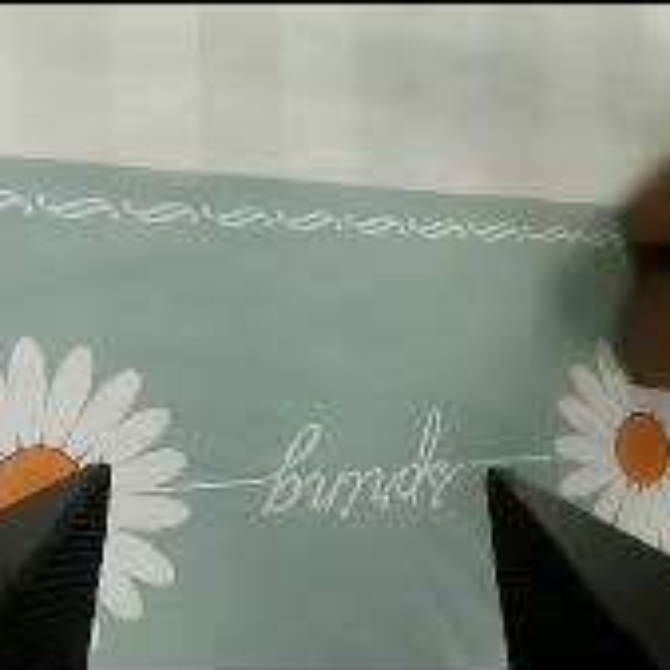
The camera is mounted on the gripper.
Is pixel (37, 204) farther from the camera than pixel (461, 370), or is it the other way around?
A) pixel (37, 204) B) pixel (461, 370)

B) pixel (461, 370)

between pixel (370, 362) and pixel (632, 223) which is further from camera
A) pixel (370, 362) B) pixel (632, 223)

B) pixel (632, 223)

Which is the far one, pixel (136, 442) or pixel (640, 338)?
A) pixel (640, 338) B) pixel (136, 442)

A) pixel (640, 338)

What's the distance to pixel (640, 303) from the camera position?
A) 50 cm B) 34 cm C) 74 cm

A) 50 cm

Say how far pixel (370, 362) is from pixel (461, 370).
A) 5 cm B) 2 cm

A) 5 cm

